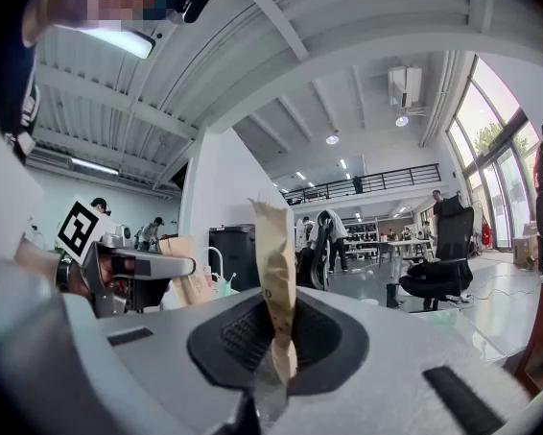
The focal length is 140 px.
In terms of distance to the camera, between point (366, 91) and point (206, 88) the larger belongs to point (366, 91).
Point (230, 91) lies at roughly 1.4 m from the camera.
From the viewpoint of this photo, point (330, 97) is 3.8 m away.
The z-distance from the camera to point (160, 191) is 3.6 m.
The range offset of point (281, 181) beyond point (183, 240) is 7.6 m.
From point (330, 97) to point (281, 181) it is 4.7 m.
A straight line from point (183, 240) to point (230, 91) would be 2.0 m long.
